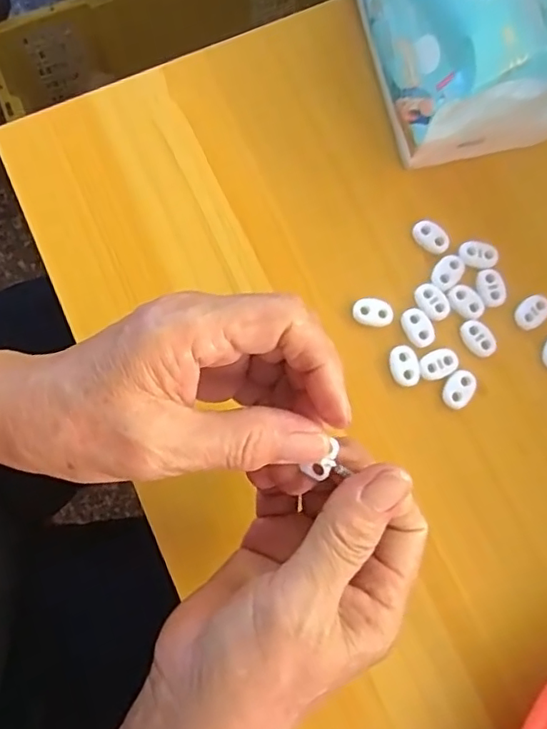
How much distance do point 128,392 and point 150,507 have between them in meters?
0.116

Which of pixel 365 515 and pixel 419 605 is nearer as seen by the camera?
pixel 365 515

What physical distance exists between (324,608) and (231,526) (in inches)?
3.25

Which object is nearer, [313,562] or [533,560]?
[313,562]

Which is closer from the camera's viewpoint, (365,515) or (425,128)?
(365,515)

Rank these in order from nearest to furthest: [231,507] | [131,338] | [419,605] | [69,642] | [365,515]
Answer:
[131,338] → [365,515] → [231,507] → [419,605] → [69,642]

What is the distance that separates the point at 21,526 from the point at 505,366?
1.099ft

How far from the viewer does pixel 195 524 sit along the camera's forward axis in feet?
0.949

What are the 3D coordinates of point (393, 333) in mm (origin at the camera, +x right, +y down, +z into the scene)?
(68, -19, 331)

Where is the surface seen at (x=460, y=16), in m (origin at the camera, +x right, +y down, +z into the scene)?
(0.093, -0.174, 0.277)

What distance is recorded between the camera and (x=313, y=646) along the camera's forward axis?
0.686 feet

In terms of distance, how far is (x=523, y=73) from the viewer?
279 mm

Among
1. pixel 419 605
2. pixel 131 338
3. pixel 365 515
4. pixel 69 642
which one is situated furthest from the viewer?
pixel 69 642

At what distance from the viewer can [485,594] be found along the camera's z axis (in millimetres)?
316

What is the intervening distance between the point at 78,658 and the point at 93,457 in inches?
11.51

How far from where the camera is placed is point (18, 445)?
0.208 meters

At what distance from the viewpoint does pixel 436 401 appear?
1.081 ft

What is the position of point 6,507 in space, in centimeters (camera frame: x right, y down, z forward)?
(-18.8, 9.9, 40.2)

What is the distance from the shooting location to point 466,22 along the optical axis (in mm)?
275

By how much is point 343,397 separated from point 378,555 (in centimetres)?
7.2

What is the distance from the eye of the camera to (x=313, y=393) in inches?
8.25

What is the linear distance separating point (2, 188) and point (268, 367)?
2.634ft

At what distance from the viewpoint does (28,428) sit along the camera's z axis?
0.673 ft
